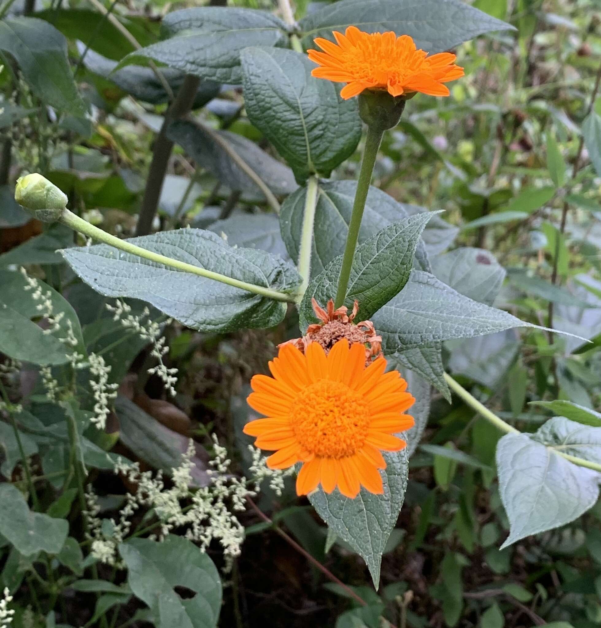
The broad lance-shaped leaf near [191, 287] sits 32 cm from the camera.
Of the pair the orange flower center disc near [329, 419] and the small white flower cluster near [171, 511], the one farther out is the small white flower cluster.
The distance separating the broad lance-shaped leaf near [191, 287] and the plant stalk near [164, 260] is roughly 3 cm.
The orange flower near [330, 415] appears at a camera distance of 26 cm.
